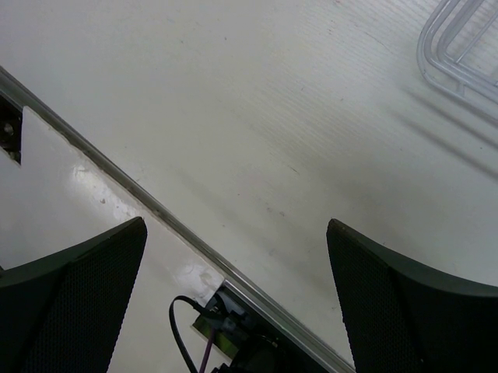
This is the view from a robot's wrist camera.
<question>To line up with the gripper, should the metal rail at 156,214 travel right or left across the picture?
A) left
B) right</question>
<answer>B)</answer>
<question>Against the metal rail at 156,214, is the rack at 459,47 farther from or nearer to the camera? Select farther or closer.
A) farther
B) closer</question>
<answer>B)</answer>
<question>As seen in the frame, should the metal rail at 156,214 be carried up or down to reach the rack at 459,47?
A) down
B) up</question>
<answer>B)</answer>
<question>moving the gripper right: does that increase its distance from the rack at 459,47?
A) Yes
B) No</question>
<answer>B)</answer>
